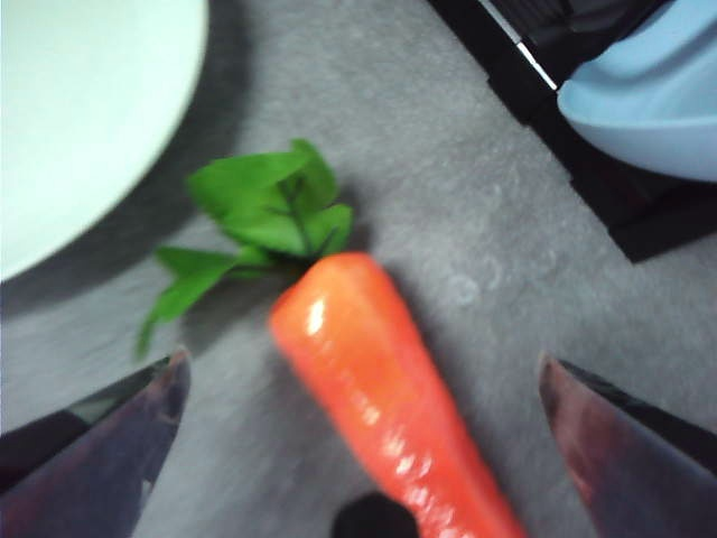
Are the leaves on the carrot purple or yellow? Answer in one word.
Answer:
Green
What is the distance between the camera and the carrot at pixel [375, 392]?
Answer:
The camera is 5.7 inches from the carrot at pixel [375, 392].
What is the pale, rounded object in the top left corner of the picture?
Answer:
It looks like a plate.
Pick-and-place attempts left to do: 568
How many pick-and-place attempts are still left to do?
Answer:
568 attempts
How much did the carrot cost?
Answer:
The photo can't tell us what the carrot cost.
